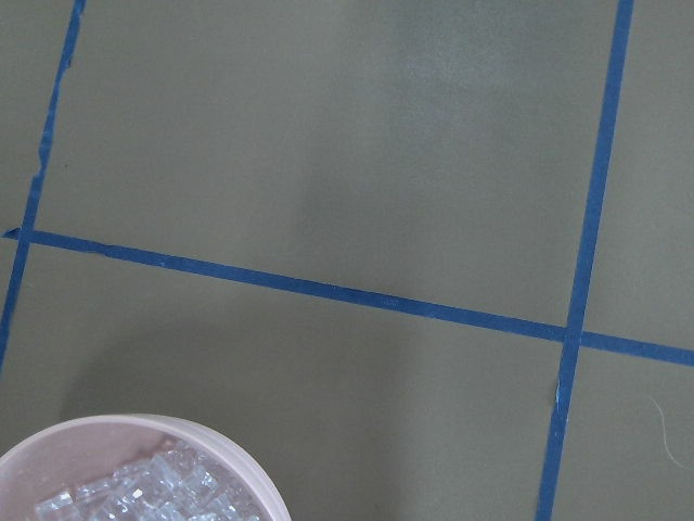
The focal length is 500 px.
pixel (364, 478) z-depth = 0.340m.
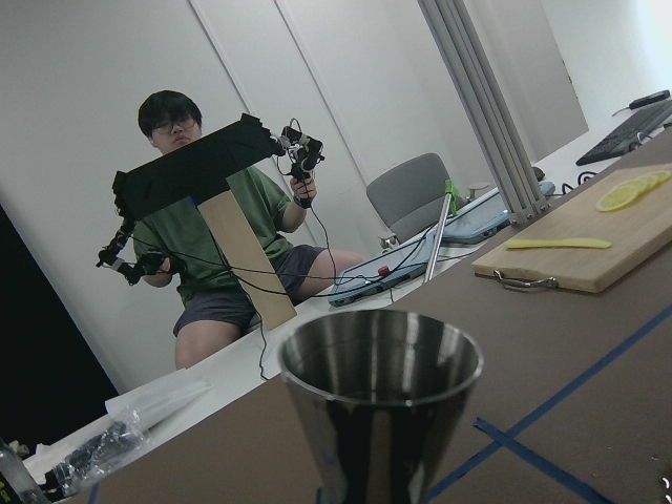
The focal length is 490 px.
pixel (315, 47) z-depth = 2.716m.
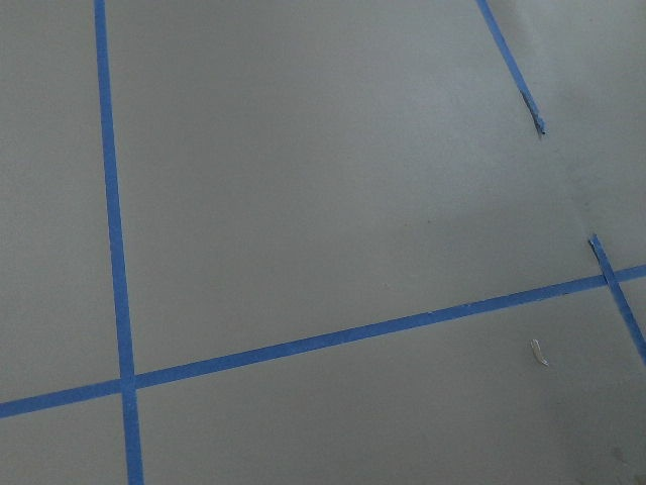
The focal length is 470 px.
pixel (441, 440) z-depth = 0.349m.
